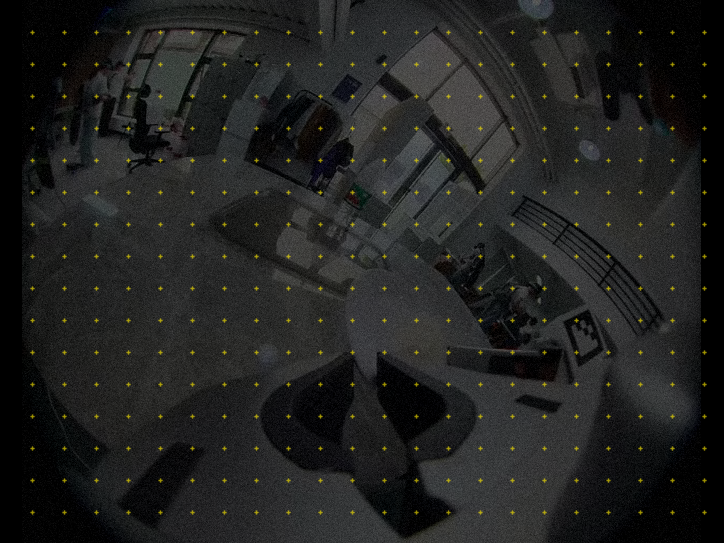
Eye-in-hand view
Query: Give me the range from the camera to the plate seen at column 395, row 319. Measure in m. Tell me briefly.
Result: I'd say 0.16 metres.
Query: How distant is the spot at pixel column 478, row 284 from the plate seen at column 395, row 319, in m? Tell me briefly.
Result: I'd say 6.42 metres.
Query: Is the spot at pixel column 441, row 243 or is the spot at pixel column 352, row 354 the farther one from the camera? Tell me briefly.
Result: The farther one is the spot at pixel column 441, row 243.
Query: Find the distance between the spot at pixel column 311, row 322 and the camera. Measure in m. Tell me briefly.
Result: That's 0.18 metres.
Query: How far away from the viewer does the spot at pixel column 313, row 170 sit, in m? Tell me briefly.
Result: 2.34 metres from the camera.
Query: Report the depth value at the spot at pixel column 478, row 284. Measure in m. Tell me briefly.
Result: Depth: 5.04 metres.
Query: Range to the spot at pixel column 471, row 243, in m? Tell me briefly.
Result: Close to 3.97 metres.
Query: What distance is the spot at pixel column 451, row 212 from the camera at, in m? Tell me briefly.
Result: Maybe 2.77 metres.
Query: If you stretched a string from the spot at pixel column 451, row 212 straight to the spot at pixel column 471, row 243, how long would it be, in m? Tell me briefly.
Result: Estimated: 1.83 metres.
